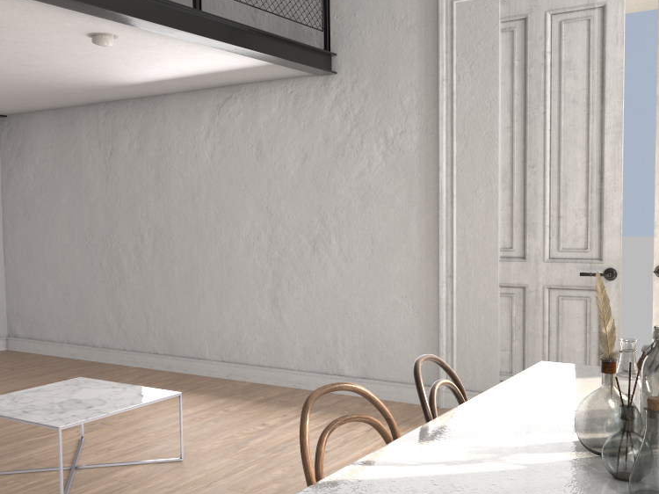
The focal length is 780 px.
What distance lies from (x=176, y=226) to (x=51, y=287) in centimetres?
183

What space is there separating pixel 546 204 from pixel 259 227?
2.35 meters

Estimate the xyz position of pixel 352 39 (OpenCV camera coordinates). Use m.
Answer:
(0.17, -1.54, 5.86)

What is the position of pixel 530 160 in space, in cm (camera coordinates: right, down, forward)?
(133, -57, 521)

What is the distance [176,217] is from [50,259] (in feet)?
5.81

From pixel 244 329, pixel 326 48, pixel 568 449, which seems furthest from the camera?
pixel 244 329

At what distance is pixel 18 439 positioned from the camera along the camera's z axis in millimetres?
4832

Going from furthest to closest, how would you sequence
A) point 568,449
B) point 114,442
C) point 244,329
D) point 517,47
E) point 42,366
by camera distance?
point 42,366 > point 244,329 > point 517,47 > point 114,442 > point 568,449

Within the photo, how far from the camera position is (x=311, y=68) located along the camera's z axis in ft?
18.6

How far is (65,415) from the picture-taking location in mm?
3867

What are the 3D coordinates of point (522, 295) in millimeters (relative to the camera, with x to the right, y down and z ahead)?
(1301, 330, 5289)

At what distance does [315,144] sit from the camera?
19.9 ft

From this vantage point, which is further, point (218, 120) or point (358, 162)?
point (218, 120)

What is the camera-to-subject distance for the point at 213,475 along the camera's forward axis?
4.11 meters

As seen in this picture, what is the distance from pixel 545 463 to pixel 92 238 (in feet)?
20.6

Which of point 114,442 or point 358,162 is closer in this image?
point 114,442

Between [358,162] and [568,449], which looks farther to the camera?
[358,162]

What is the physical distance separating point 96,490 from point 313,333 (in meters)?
2.55

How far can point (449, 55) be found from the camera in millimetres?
5454

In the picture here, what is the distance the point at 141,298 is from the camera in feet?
23.4

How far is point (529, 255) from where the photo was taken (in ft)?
17.2

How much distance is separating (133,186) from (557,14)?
3.96 metres

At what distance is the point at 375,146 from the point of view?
228 inches
